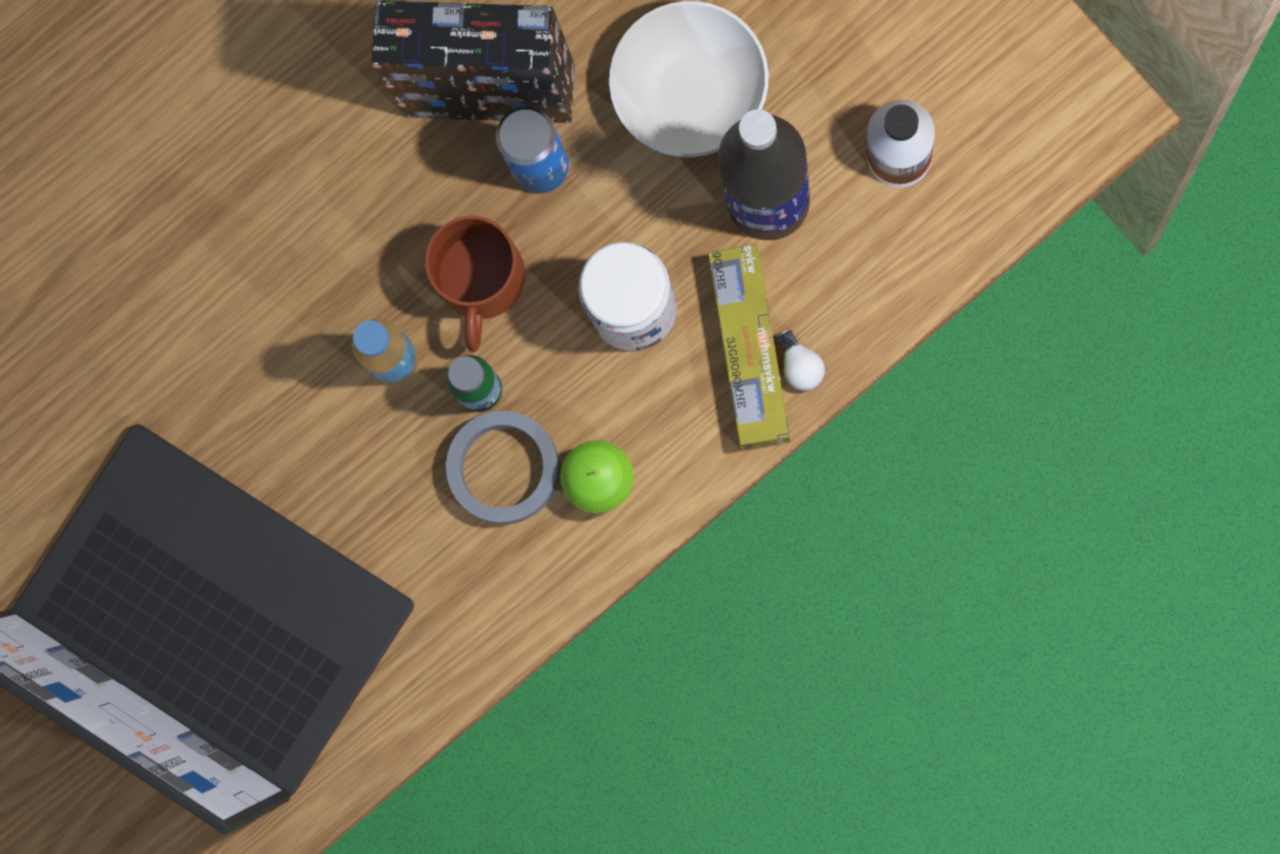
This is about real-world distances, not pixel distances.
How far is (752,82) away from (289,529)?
1.931 ft

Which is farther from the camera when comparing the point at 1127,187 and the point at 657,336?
the point at 1127,187

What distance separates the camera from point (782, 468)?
358.0 cm

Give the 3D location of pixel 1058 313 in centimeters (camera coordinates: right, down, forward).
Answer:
(49.2, -13.3, 357.9)

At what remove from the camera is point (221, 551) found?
2.78 meters

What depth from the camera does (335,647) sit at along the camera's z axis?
276.2 centimetres

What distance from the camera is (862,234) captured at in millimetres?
2786

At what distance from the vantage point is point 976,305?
358.7 centimetres

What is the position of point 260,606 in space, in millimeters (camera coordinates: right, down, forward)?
(-346, 163, 2772)

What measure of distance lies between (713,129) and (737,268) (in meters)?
0.14

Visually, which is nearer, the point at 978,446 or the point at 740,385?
the point at 740,385

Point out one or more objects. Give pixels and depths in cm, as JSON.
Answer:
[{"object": "box", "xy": [749, 347], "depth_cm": 274.1}, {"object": "bottle", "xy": [900, 143], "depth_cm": 267.0}]

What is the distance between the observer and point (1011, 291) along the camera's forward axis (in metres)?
3.59

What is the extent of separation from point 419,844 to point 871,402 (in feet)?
2.43

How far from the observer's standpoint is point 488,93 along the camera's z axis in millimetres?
2715

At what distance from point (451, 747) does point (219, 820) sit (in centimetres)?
101.4

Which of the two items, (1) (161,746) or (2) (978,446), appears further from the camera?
(2) (978,446)

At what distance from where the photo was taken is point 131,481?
2795 millimetres
